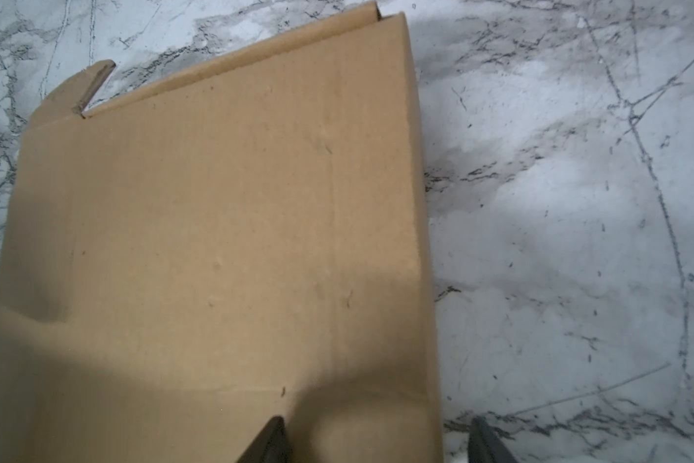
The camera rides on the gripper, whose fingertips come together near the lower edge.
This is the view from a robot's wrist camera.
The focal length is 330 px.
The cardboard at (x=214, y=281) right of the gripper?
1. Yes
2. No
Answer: 2
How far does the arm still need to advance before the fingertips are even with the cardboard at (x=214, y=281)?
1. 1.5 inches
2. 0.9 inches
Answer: 1
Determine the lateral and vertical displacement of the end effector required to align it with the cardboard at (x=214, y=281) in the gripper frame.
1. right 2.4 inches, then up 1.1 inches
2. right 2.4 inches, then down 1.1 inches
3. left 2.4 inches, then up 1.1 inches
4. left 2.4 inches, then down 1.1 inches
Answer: 3
